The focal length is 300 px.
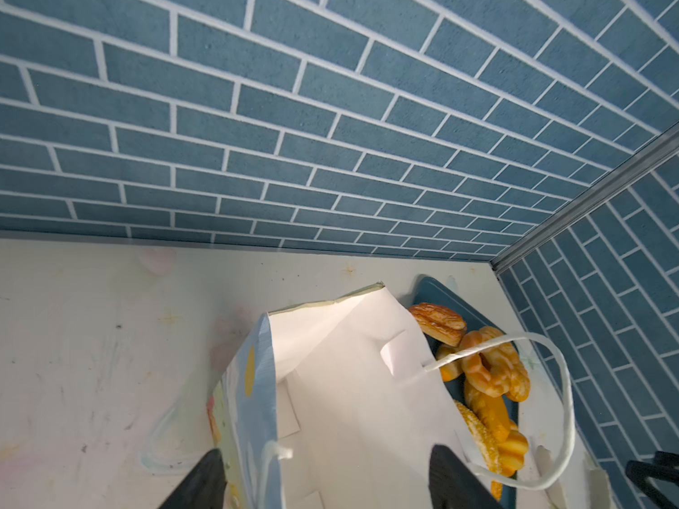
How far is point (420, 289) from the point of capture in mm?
672

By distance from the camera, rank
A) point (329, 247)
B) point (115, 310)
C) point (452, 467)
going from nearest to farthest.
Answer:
point (452, 467)
point (115, 310)
point (329, 247)

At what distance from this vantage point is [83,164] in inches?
14.09

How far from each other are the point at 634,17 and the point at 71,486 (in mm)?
813

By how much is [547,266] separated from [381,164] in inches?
23.42

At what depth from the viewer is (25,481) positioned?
0.273 meters

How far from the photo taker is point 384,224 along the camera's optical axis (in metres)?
0.621

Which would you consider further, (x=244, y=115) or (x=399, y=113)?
(x=399, y=113)

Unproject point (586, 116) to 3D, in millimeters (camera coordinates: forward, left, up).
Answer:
(531, -395, 204)

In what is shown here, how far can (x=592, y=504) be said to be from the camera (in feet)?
1.873

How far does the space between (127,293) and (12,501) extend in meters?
0.233

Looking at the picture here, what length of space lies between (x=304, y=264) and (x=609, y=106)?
0.550 meters

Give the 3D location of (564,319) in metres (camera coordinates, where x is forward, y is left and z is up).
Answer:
(0.766, -0.554, -0.153)

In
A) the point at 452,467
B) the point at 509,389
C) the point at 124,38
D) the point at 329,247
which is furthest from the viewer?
the point at 329,247

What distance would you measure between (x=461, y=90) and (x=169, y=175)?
39.5cm

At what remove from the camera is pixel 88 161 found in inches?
14.05

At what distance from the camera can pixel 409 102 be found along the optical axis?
1.363 ft

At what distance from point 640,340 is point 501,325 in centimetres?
25.0

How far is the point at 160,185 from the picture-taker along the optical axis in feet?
1.340

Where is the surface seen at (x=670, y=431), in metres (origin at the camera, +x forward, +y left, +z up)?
(0.588, -0.638, -0.318)

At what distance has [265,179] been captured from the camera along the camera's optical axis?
44.8 cm

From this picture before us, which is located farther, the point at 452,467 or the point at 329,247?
the point at 329,247

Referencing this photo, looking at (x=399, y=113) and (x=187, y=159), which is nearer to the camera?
(x=187, y=159)
